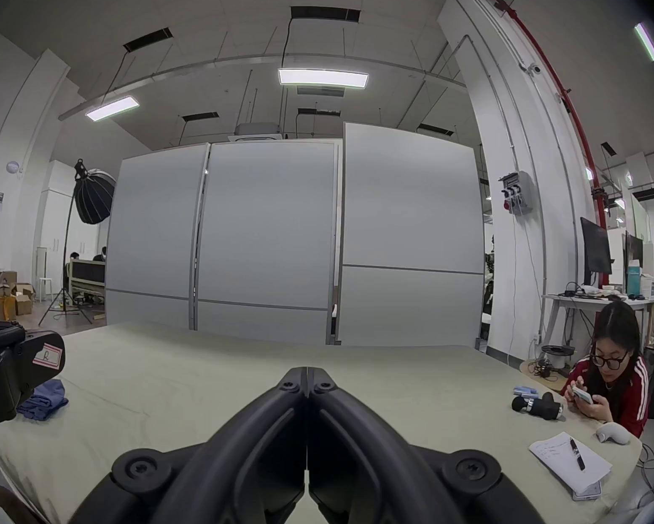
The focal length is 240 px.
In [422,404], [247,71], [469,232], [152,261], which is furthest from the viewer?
[247,71]

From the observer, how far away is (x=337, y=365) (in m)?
0.913

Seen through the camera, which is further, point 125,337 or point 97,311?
point 97,311

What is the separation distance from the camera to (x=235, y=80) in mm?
4676

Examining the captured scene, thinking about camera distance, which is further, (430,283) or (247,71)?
(247,71)

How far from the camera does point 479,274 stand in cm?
170.3

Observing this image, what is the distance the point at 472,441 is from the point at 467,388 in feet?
1.041

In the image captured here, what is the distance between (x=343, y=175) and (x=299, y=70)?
2.153 metres

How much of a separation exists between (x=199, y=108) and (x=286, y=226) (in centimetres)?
677.3

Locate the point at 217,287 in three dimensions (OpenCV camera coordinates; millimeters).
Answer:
(-769, 178, 1570)

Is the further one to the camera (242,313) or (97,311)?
(97,311)

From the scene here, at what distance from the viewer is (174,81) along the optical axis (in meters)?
4.179

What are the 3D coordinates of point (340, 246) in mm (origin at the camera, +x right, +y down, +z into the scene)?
(95, -104, 1635)

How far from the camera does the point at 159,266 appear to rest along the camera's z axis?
5.054 ft

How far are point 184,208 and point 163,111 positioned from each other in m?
6.808

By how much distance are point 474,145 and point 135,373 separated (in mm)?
9689

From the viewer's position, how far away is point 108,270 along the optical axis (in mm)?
1500

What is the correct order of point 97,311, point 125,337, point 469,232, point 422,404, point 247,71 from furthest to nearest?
1. point 247,71
2. point 97,311
3. point 469,232
4. point 125,337
5. point 422,404

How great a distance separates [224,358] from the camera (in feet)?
2.779

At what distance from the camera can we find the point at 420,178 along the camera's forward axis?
5.607ft

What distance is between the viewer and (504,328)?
78.92 inches

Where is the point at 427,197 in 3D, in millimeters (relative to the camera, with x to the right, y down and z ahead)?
(773, -493, 1703)

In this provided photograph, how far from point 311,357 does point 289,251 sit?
81.8 centimetres
